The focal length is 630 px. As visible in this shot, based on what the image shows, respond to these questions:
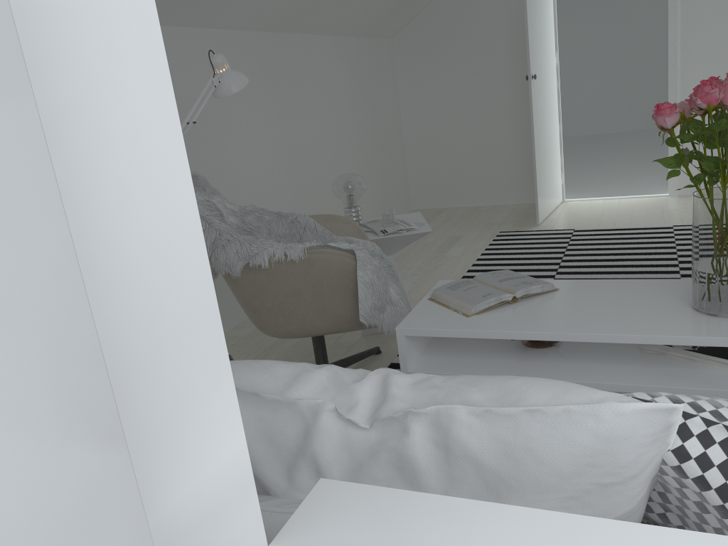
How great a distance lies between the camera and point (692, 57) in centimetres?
500

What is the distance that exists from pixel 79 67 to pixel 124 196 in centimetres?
6

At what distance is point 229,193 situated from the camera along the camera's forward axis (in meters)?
3.58

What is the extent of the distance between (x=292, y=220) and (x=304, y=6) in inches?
72.9

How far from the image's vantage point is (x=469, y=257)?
437cm

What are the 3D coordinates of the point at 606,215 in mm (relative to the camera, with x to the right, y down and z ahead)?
(1917, -453, 4992)

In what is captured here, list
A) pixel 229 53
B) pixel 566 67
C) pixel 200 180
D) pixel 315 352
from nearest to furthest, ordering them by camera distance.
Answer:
pixel 200 180 < pixel 315 352 < pixel 229 53 < pixel 566 67

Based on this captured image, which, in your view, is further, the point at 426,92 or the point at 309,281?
the point at 426,92

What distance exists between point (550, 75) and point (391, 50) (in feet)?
4.94

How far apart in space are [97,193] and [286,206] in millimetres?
3900

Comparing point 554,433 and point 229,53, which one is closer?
point 554,433

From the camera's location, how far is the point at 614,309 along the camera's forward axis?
5.74ft

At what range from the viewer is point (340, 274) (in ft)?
7.42

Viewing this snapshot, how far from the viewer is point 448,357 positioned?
192 centimetres

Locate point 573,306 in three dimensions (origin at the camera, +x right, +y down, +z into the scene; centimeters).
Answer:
(60, 10, 182)

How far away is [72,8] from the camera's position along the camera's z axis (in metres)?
0.26

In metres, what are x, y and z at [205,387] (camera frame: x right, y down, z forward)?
(-0.08, 0.06, 0.34)

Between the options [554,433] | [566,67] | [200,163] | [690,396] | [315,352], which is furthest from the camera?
[566,67]

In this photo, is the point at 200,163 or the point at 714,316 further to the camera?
the point at 200,163

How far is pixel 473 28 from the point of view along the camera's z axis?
18.3 ft

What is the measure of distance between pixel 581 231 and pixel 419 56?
235cm

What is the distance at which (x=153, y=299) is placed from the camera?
0.99ft

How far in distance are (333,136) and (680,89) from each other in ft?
9.37
